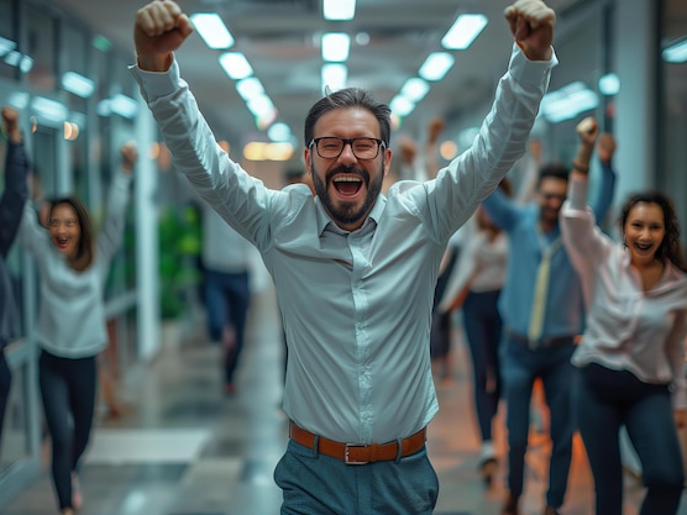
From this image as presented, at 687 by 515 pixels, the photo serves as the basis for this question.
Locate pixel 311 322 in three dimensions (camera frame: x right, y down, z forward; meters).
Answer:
(-0.08, 0.16, 2.13)

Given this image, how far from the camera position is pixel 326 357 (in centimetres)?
212

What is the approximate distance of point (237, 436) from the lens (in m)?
5.87

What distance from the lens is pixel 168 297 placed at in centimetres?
989

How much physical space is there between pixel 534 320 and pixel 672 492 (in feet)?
3.53

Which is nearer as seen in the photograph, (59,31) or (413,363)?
(413,363)

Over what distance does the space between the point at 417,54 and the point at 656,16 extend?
8.99 ft

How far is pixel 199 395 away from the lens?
725 cm

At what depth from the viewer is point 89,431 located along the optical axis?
14.2 ft

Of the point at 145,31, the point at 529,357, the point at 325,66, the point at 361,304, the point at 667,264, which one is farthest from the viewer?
the point at 325,66

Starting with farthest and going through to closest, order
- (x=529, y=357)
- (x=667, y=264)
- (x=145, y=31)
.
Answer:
(x=529, y=357), (x=667, y=264), (x=145, y=31)

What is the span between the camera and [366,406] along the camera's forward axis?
209 cm

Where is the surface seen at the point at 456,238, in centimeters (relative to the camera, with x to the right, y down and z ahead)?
(100, -16, 770)

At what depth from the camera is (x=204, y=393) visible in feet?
24.1

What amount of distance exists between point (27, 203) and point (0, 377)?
0.86 metres

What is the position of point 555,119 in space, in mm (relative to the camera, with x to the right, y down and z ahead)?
(1769, -1155, 7281)

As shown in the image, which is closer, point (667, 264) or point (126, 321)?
point (667, 264)

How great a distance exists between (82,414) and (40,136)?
2.20m

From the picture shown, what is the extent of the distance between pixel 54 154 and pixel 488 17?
9.87ft

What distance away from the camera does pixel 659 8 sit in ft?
16.2

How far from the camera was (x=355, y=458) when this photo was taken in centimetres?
209

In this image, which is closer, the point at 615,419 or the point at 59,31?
the point at 615,419

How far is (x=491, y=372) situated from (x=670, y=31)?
217 cm
